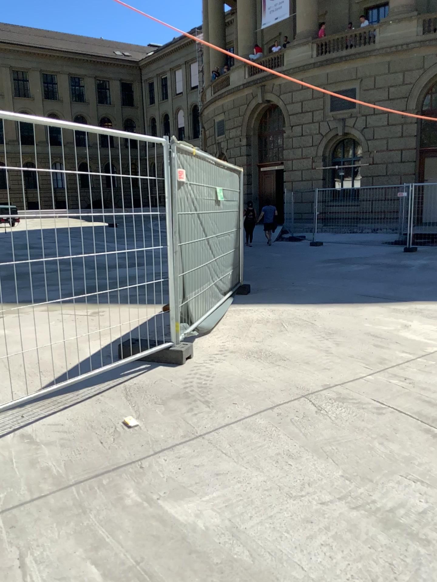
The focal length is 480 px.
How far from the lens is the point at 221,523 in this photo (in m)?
2.21

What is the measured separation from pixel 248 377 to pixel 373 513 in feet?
6.05

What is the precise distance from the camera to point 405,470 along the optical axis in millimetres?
2584

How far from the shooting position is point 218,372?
412 cm

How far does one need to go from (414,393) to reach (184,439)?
181cm

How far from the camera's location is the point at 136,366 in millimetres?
4246

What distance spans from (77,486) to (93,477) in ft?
0.34

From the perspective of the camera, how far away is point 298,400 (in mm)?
3523

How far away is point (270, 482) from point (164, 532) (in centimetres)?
64

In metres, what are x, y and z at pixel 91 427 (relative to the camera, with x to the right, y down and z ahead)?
(-0.84, 0.90, 3.15)

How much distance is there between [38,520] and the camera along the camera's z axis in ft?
7.38

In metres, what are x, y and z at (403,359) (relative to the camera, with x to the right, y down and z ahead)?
(1.67, 0.64, 4.40)

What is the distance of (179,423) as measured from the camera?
321cm

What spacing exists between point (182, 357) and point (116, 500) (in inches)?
84.6

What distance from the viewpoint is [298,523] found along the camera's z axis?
2.20m

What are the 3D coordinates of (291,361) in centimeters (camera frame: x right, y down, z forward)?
(65, 65, 438)

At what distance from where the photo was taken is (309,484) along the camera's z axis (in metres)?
2.49
